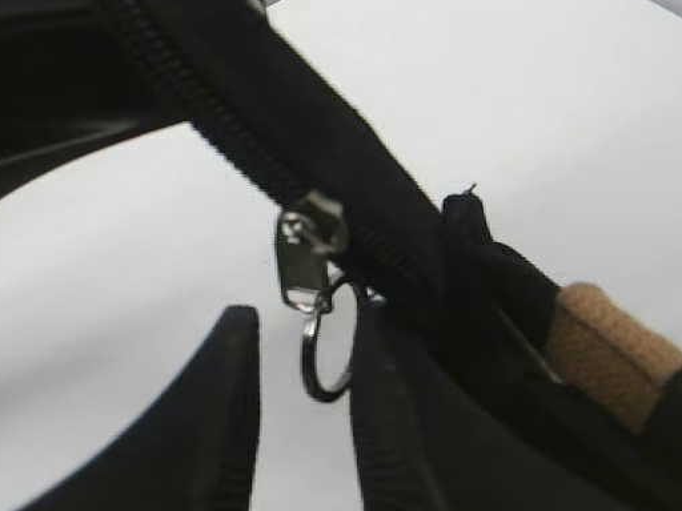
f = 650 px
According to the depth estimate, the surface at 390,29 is 50cm from the camera.
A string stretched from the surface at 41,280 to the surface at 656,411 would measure 42cm.
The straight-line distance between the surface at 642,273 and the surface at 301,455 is 19cm.
